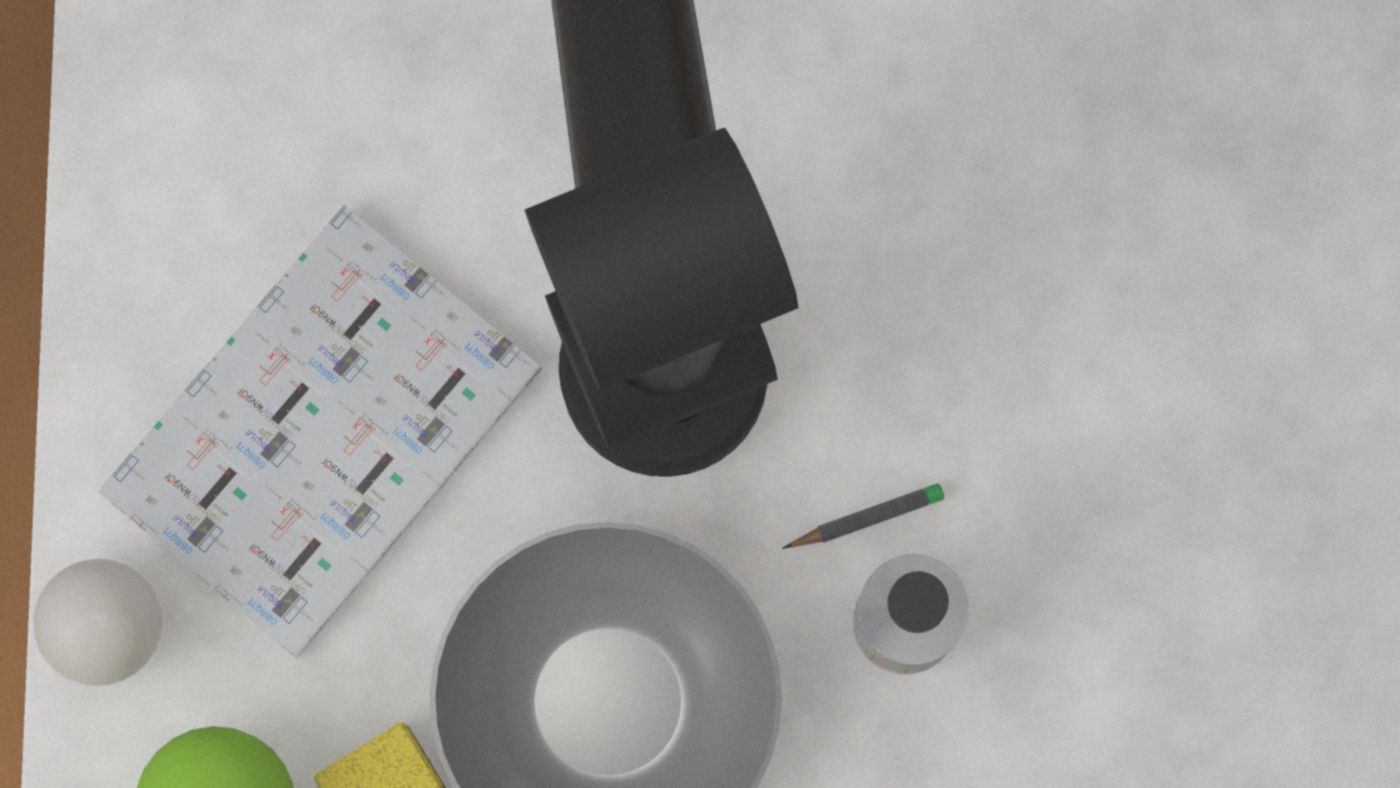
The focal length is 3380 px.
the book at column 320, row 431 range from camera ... 1.8 m
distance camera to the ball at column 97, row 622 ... 1.7 m
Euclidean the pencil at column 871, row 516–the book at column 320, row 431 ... 0.3 m
